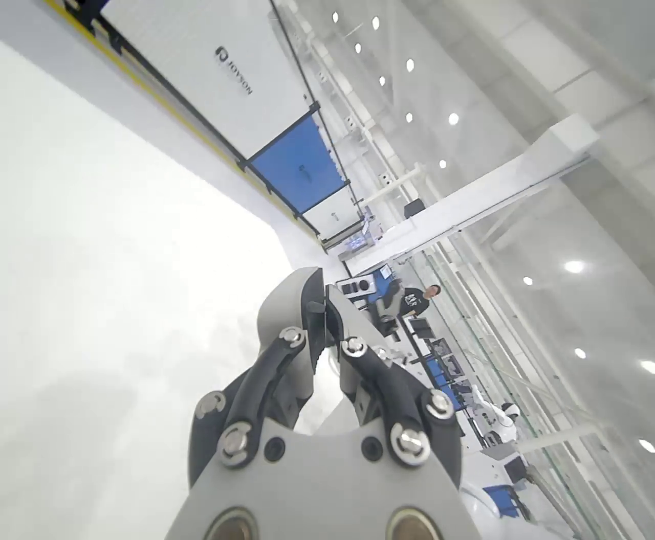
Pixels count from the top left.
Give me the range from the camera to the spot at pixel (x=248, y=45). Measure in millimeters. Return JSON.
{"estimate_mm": 1249}
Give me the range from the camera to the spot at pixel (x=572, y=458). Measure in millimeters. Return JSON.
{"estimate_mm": 3493}
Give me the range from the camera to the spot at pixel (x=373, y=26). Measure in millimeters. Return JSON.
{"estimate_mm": 3814}
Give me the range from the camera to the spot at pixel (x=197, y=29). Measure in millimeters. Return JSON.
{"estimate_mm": 1133}
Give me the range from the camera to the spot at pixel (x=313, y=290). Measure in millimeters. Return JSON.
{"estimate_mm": 113}
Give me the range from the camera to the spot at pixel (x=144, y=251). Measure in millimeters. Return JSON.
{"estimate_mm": 281}
